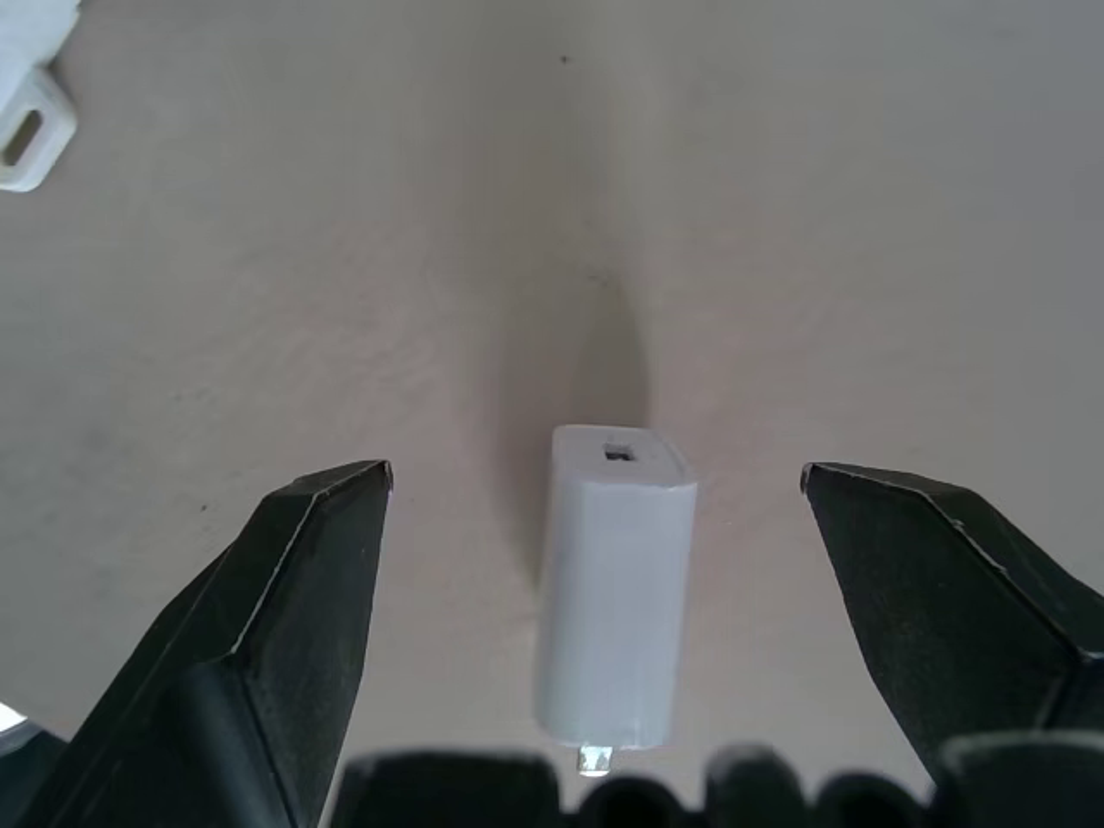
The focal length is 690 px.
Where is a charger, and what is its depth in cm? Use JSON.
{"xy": [611, 587], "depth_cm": 11.7}
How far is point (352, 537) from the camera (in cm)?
8.5
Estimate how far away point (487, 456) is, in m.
0.151
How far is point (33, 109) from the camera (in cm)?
12.9
